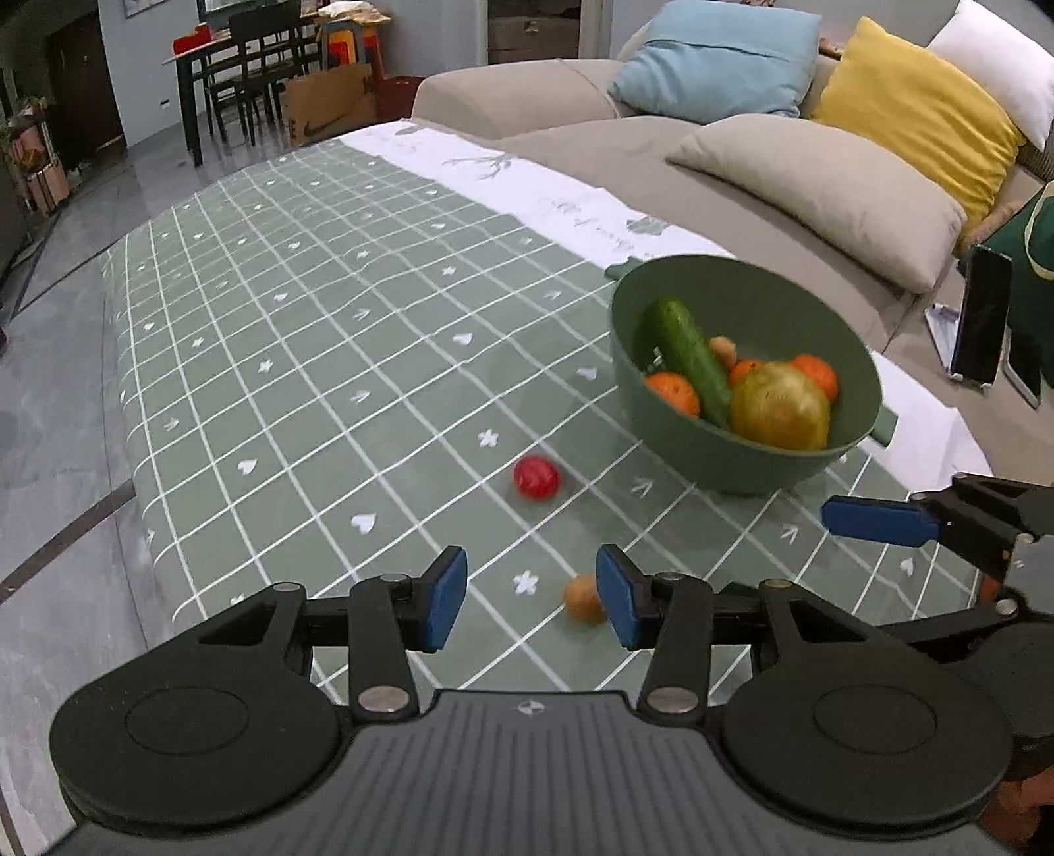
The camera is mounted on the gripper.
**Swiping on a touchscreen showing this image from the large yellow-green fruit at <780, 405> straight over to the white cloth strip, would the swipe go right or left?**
left

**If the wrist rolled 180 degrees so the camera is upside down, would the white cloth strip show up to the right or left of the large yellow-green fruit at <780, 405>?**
right

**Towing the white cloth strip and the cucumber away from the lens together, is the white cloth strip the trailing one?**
no

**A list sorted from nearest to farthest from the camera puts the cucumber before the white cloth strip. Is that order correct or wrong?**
correct

